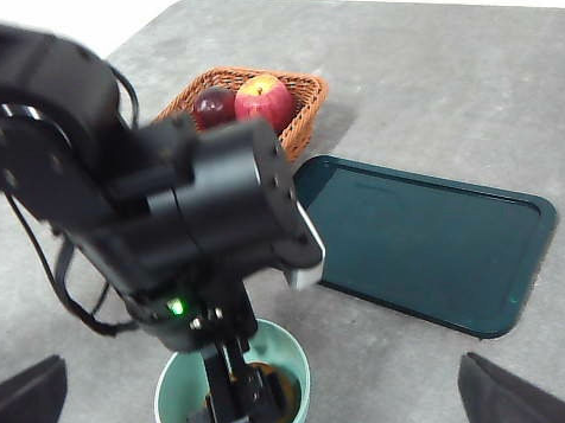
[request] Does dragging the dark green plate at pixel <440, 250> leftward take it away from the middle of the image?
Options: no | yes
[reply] no
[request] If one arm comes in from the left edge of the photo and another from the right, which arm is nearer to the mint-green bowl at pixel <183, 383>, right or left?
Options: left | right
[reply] left
